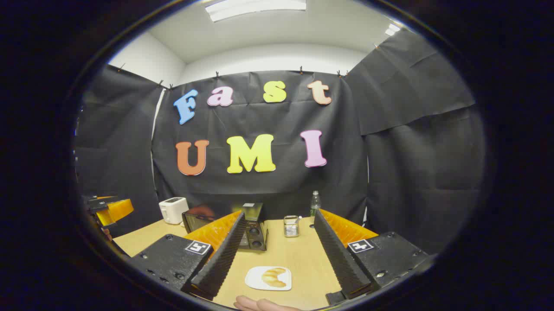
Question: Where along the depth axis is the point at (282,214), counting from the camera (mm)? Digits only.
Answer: 937

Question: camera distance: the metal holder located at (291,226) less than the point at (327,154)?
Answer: Yes

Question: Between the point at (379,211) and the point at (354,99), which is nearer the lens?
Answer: point at (379,211)

